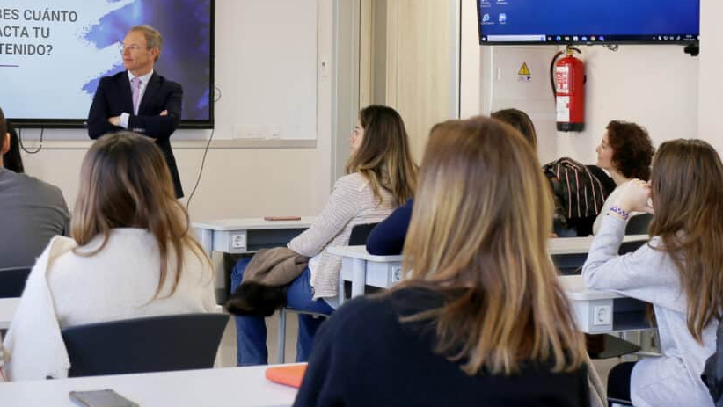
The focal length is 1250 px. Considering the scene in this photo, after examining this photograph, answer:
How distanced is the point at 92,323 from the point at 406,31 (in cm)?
592

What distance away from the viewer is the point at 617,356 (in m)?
4.42

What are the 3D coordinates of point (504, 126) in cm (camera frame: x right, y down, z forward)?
(20, -11, 178)

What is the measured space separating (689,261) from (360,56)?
5588 millimetres

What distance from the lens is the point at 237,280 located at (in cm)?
563

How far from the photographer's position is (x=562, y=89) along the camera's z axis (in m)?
7.33

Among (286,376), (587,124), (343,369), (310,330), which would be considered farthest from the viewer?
(587,124)

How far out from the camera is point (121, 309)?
284 cm

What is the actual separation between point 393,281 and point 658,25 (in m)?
2.58

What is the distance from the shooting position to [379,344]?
162cm

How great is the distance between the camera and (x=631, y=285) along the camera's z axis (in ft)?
11.4

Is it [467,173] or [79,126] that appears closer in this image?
[467,173]

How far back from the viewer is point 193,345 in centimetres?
279

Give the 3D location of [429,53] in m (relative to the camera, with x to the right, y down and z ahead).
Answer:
(0.44, -0.98, 8.09)

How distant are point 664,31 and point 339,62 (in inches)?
113

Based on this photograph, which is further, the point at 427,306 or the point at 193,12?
the point at 193,12

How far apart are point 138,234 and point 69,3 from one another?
5501 millimetres

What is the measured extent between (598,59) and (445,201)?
5728mm

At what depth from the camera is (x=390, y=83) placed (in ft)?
28.0

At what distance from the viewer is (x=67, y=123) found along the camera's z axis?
807 cm

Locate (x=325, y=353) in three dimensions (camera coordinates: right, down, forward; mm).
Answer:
(-46, 196, 1640)

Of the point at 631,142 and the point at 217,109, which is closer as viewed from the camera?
the point at 631,142

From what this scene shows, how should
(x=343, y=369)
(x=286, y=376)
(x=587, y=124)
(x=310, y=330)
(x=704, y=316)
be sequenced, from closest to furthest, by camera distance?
(x=343, y=369)
(x=286, y=376)
(x=704, y=316)
(x=310, y=330)
(x=587, y=124)
